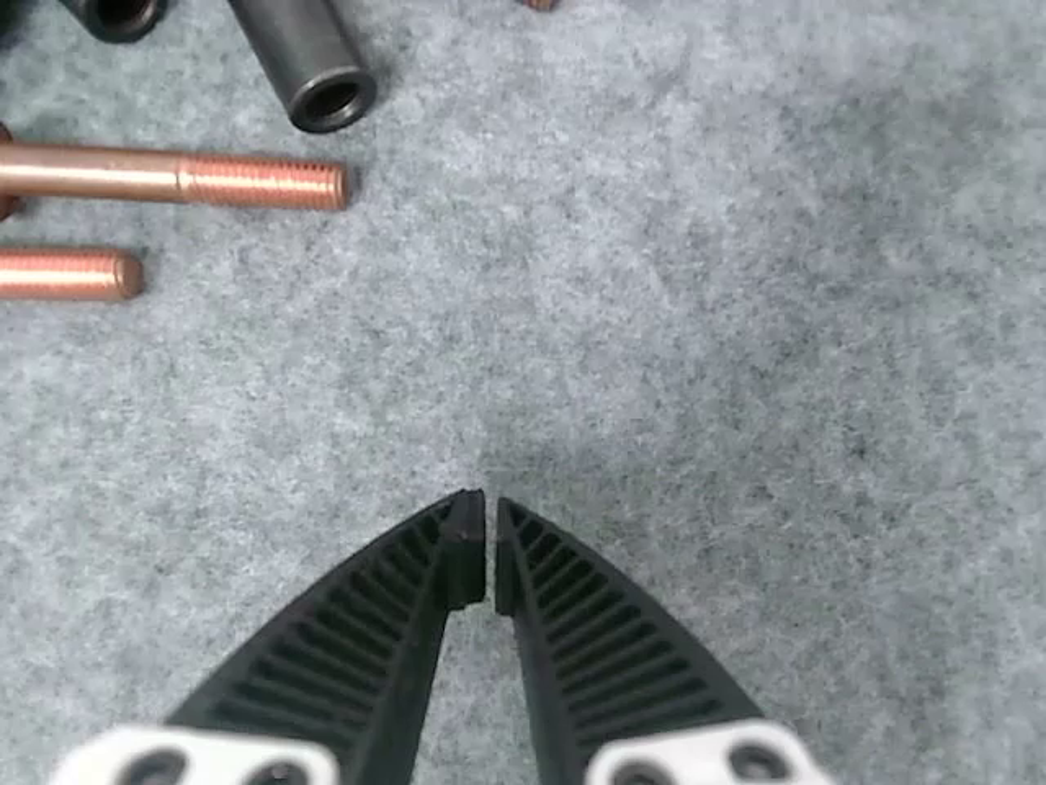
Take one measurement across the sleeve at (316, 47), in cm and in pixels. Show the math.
Physical size ≈ 1.8 cm
Edges: (265, 74), (351, 30)
Size in the image = √((351 - 265)² + (74 - 30)²) = 97 px
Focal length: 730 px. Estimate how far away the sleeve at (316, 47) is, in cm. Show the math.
Depth = focal length × physical size / size in the image = 730 × 1.8 / 97 = 13.5 cm
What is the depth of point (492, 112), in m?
0.147
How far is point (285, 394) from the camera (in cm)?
14.1
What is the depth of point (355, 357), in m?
0.142
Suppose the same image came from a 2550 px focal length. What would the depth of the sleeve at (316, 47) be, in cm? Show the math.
Depth = focal length × physical size / size in the image = 2550 × 1.8 / 97 = 47.3 cm
